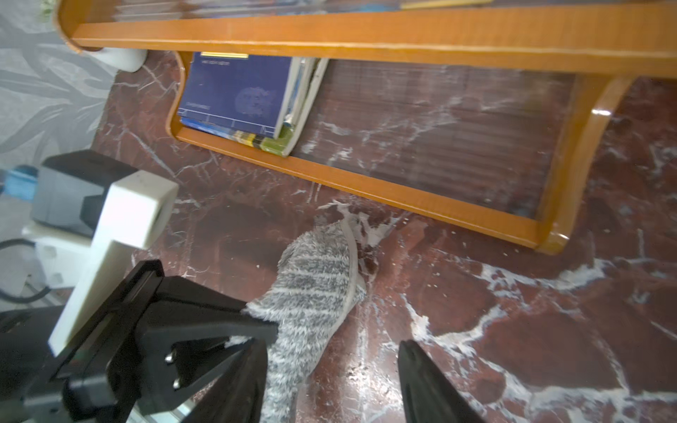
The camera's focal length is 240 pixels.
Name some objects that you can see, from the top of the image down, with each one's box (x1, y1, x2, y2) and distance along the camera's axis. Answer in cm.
wooden shelf: [59, 0, 677, 78], 11.5 cm
wooden shelf: [166, 51, 633, 254], 16.8 cm
dark blue book: [178, 53, 300, 138], 29.9 cm

